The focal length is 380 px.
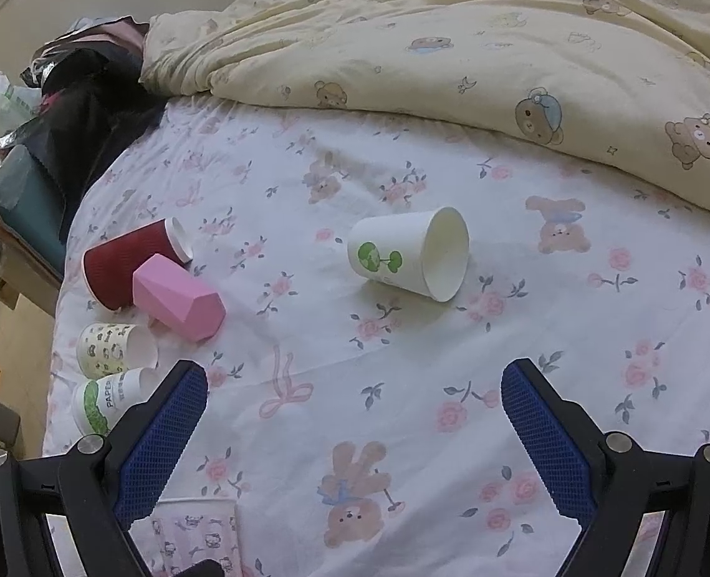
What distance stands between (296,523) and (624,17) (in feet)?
2.102

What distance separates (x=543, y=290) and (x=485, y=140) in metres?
0.183

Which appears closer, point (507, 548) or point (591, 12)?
point (507, 548)

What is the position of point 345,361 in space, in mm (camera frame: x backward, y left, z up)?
(-300, 8, -58)

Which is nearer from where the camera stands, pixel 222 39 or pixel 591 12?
pixel 591 12

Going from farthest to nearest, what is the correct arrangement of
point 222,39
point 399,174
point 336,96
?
point 222,39 → point 336,96 → point 399,174

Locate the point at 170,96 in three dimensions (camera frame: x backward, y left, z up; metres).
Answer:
(-0.859, 0.504, 0.509)

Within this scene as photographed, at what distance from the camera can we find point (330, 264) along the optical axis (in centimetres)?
36.0

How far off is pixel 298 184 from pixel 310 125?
119 mm

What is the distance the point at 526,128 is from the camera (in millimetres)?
312

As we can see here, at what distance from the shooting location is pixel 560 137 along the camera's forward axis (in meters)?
0.294

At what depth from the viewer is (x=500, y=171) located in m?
0.331

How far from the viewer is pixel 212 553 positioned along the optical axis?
23.2cm

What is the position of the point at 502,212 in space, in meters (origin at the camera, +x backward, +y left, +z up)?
(-0.309, -0.127, 0.064)

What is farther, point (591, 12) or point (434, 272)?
point (591, 12)

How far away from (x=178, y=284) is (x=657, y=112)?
460mm

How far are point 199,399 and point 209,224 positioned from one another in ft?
1.288

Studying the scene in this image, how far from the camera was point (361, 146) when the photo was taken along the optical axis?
422 mm

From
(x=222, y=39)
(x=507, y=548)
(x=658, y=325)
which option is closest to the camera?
(x=507, y=548)

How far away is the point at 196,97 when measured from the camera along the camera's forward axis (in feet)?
2.537

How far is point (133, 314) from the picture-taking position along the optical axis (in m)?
0.405

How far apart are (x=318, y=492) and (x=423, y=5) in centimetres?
69.6

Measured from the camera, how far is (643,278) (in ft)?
0.750
